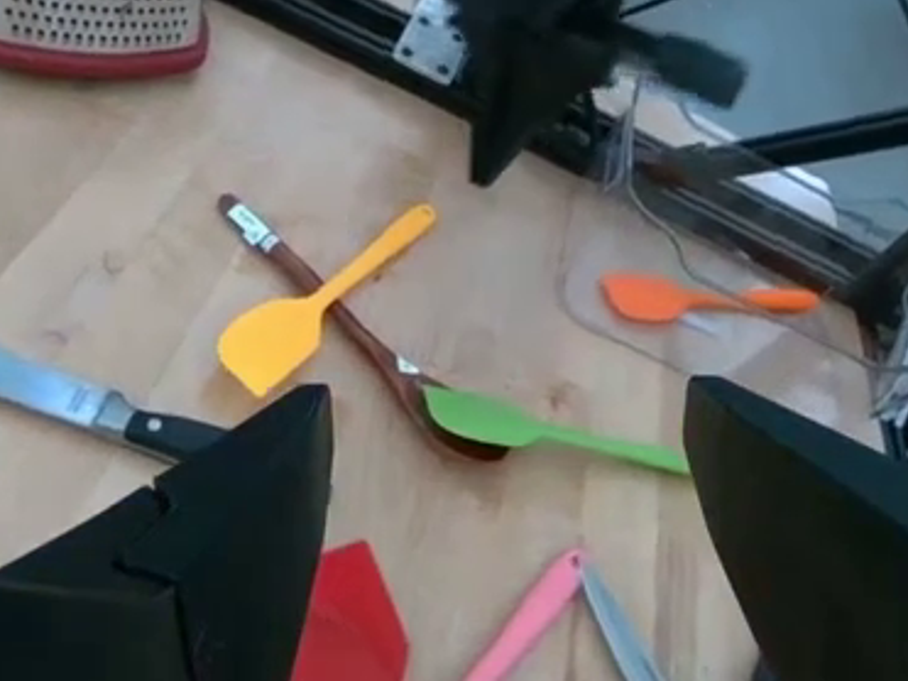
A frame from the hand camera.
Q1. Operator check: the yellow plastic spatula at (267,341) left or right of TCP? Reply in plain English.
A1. Aligning the TCP with the yellow plastic spatula at (267,341) requires a shift to the left.

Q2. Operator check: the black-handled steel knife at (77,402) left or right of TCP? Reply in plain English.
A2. Aligning the TCP with the black-handled steel knife at (77,402) requires a shift to the left.

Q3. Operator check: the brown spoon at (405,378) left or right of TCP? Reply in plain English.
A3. Aligning the TCP with the brown spoon at (405,378) requires a shift to the left.

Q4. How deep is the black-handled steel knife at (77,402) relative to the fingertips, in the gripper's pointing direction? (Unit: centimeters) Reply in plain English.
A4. Measured along the approach axis, the fingertips are short of the black-handled steel knife at (77,402) by 21.8 cm.

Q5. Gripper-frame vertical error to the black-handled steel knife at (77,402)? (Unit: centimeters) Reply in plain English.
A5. For the arm to point straight at the black-handled steel knife at (77,402), its up/down shift in the end effector's frame is 12.4 cm down.

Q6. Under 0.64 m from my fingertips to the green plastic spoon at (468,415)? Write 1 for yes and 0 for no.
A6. 1

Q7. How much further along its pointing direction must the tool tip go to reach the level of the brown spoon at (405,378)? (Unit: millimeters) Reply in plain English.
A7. Along the tool axis, the brown spoon at (405,378) sits beyond the tool tip by 297 mm.

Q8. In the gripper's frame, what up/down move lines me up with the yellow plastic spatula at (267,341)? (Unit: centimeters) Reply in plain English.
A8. The up/down offset of the yellow plastic spatula at (267,341) from the tool axis, in the gripper's frame, is 11.7 cm down.

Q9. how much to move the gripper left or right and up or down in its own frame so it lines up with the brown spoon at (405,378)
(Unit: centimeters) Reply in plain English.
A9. In the gripper's frame, pointing the fingers straight at the brown spoon at (405,378) calls for a shift of 2.5 cm left and 15.2 cm down.

